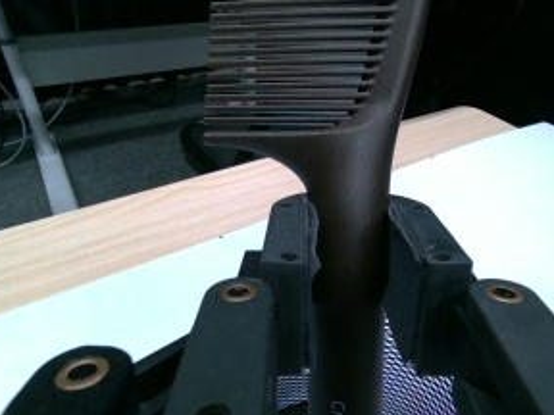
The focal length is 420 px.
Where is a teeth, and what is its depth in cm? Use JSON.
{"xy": [295, 54], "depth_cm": 9.5}
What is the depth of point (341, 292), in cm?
10.0
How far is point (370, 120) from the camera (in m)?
0.094
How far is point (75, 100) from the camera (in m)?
1.679
